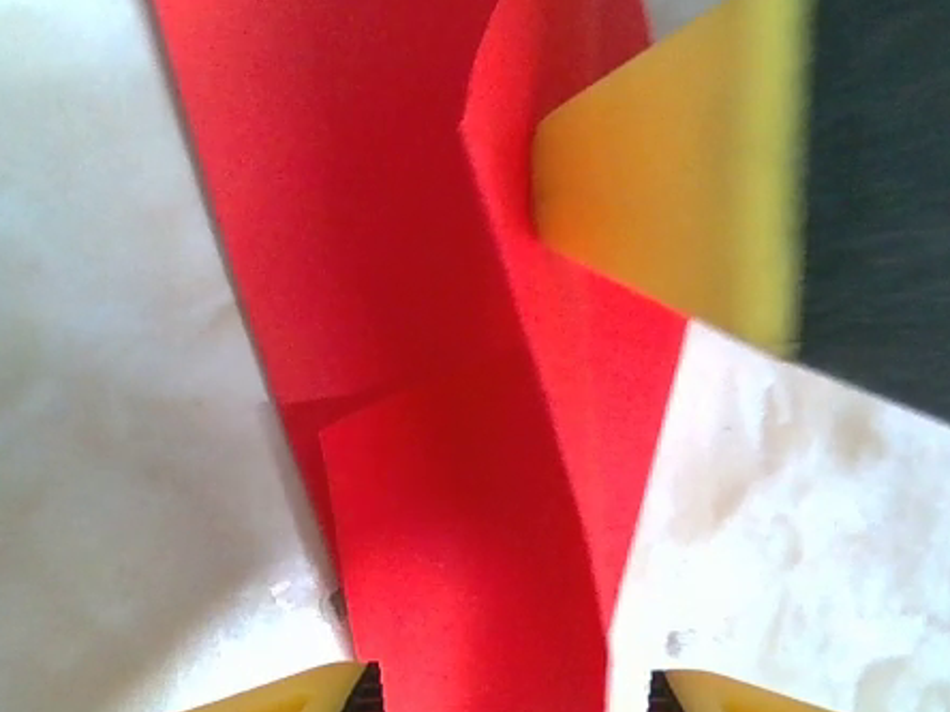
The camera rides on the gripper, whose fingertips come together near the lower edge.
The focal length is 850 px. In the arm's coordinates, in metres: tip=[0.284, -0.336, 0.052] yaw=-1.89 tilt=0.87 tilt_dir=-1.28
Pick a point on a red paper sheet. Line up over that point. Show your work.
Red paper sheet: pixel (375, 39)
Spot straight below the gripper: (347, 644)
Offset right in the image ≈ 0.001 m
Offset up in the image ≈ 0.085 m
Image right, in the arm's axes = (cos(yaw), sin(yaw)) = (cos(-1.89), sin(-1.89)) = (-0.314, -0.949)
Image up, in the arm's axes = (-sin(yaw), cos(yaw)) = (0.949, -0.314)
Move = offset right × image right + offset up × image up = 0.001 × (-0.314, -0.949) + 0.085 × (0.949, -0.314) = (0.080, -0.028) m
Goal = tip + move = (0.284, -0.336) + (0.080, -0.028) = (0.364, -0.364) m
Distance to move = √(0.080² + (-0.028)²) = 0.085 m
Lined up before the move (within 0.02 m)? 0.085 ≥ 0.02, so no
